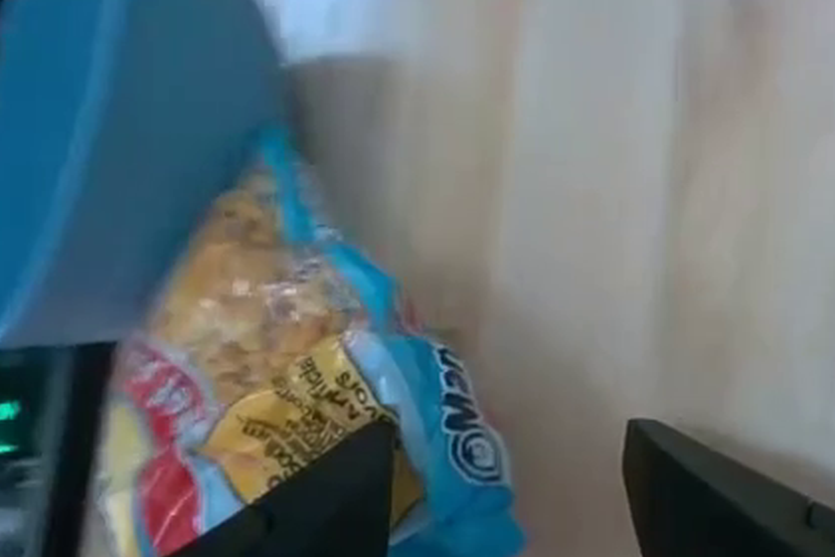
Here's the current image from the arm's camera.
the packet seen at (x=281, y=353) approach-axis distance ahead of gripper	0.5 inches.
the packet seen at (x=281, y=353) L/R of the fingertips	Left.
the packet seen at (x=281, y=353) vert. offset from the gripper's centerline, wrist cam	Up 0.5 inches.
